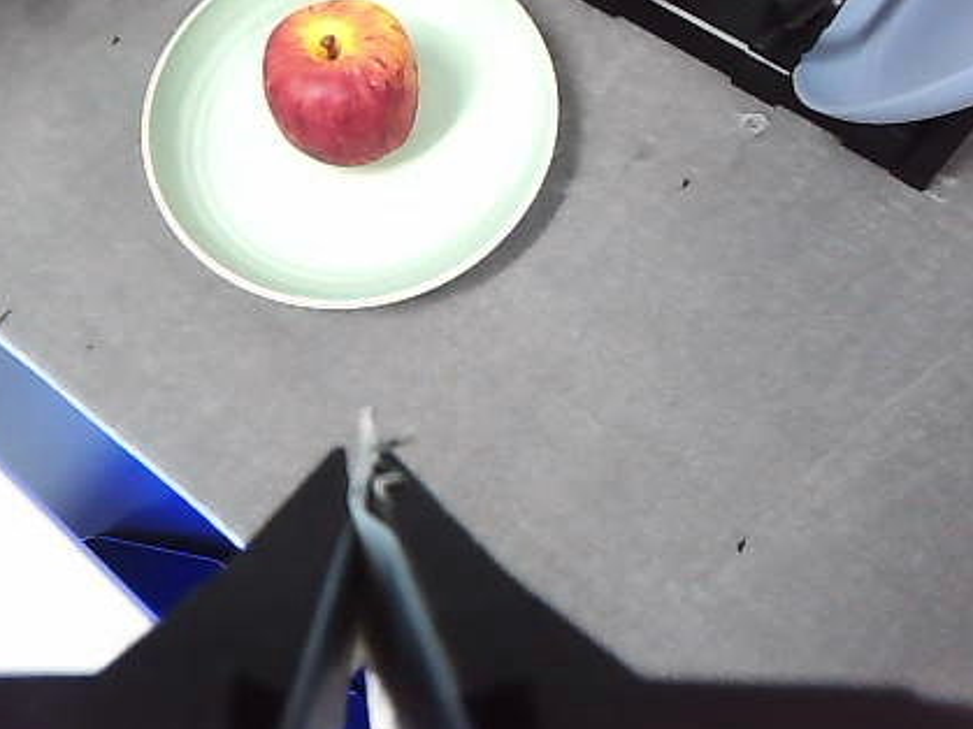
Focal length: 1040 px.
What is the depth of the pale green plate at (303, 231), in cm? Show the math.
Real size ≈ 19.7 cm
Edges: (142, 123), (556, 123)
Apparent size = 556 - 142 = 414 px
Distance = focal length × real size / apparent size = 1040 × 19.7 / 414 = 49.5 cm
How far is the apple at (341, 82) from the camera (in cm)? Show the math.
Real size ≈ 6.7 cm
Edges: (265, 82), (416, 82)
Apparent size = 416 - 265 = 151 px
Distance = focal length × real size / apparent size = 1040 × 6.7 / 151 = 46.1 cm
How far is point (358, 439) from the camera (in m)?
0.467
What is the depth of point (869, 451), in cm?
43.9
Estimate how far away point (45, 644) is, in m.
0.450
